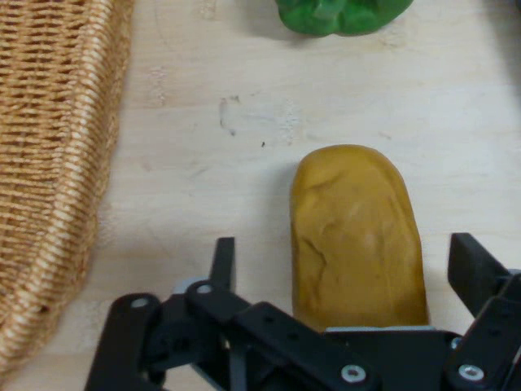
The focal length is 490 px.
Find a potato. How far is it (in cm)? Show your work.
Pixel: (356, 246)
Opposite edges: (291, 240), (417, 232)
Apparent size = sqrt((417 - 291)^2 + (240 - 232)^2) = 126 px
True size: about 4.6 cm
Depth = focal length * true size / apparent size = 490 * 4.6 / 126 = 17.9 cm
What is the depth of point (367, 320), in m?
0.180
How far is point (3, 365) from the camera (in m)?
0.196
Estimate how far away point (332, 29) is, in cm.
25.2
